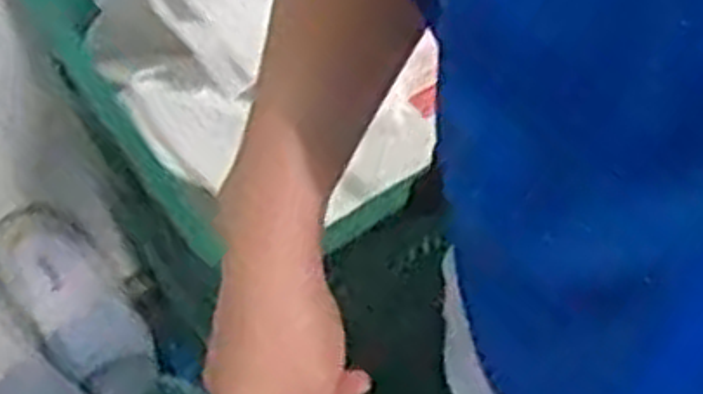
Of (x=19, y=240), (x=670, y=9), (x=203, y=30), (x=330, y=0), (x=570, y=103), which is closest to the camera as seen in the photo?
(x=670, y=9)

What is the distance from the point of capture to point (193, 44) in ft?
3.074

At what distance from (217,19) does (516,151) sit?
0.632 meters

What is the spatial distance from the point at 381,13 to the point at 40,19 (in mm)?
578

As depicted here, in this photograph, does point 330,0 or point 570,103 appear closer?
point 570,103

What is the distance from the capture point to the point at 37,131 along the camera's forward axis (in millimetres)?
1189

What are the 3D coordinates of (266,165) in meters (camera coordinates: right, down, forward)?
(-0.036, -0.013, 0.508)

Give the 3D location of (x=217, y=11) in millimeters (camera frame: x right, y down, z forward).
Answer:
(-103, -143, 924)

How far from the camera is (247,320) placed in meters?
0.524

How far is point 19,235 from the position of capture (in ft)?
3.973

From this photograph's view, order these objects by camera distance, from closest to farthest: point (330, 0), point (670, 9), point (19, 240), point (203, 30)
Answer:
point (670, 9)
point (330, 0)
point (203, 30)
point (19, 240)

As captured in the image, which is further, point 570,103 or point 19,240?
point 19,240

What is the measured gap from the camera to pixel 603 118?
275 millimetres

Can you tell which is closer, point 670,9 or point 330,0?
point 670,9

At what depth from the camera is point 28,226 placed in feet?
4.011

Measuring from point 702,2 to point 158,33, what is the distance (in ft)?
2.521

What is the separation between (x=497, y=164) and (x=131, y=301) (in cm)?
102.4

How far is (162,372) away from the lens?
1322 mm

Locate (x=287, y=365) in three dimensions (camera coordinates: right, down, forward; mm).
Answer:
(-28, 74, 526)

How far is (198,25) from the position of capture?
0.933 meters

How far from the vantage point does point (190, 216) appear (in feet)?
2.884

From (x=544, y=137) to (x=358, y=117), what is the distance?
211mm

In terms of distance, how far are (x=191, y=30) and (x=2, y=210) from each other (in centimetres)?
39.3
